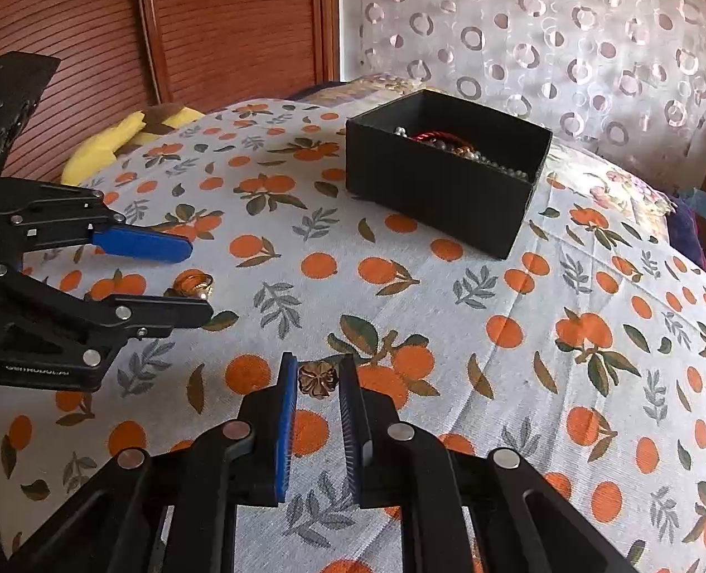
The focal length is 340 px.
farther item, the surface at (77, 102) vs the surface at (207, 362) = surface at (77, 102)
the surface at (428, 428) vs the surface at (589, 338) closest = surface at (428, 428)
straight-line distance the surface at (207, 362) to the surface at (589, 338) (centimeters) = 20.8
more remote of the surface at (500, 78) and the surface at (460, 246) = surface at (500, 78)
the surface at (484, 215) z-depth (centimeters) = 19.2
real distance the surface at (460, 246) to the surface at (428, 428) (centimeters) = 12.1
